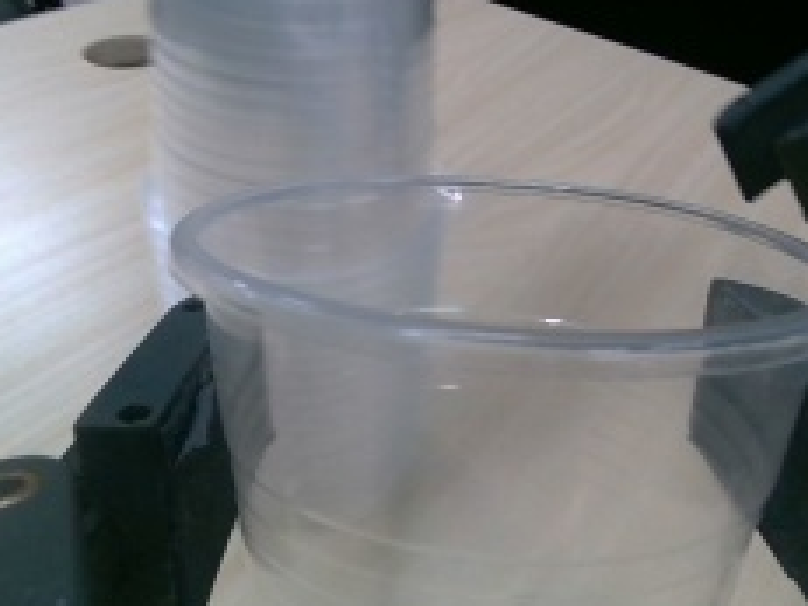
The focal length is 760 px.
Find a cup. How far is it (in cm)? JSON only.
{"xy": [470, 345], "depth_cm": 5.8}
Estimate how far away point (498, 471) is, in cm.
6.2
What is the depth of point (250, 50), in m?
0.135
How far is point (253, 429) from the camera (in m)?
0.072
